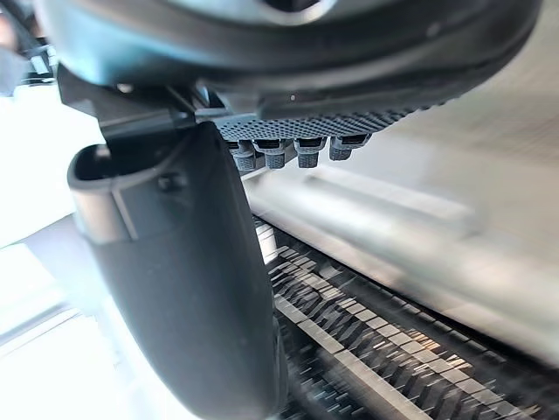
How much farther the point at (245, 341) is than the point at (515, 41) from the camera: 2.1 cm.
How much farther the point at (236, 360) is than the point at (106, 28) from the camera: 2.5 cm.
How much farther the point at (228, 383) is than the point at (300, 20) from the camera: 2.6 cm.
The actual distance between the point at (515, 41) and the point at (245, 341) is close to 8.3 cm.
